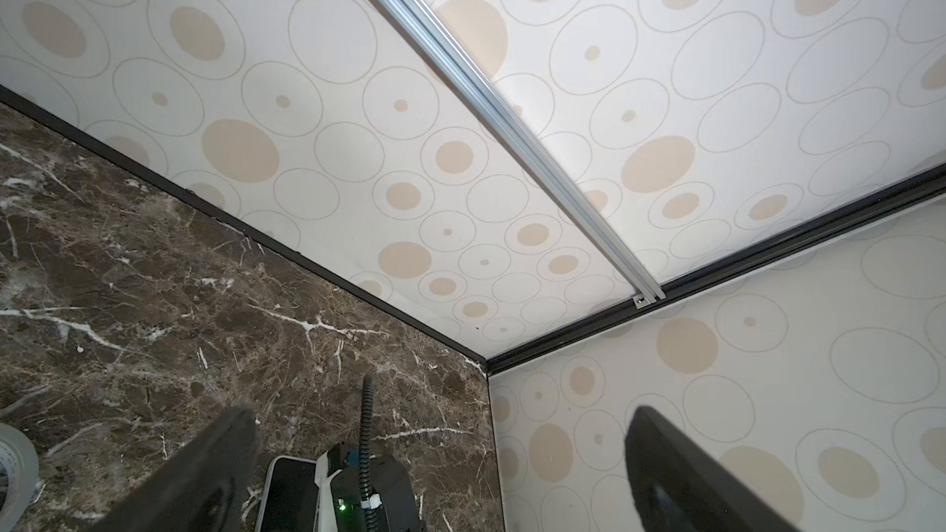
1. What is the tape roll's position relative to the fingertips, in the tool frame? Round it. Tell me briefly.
Roughly 34 cm left, 20 cm down and 13 cm forward.
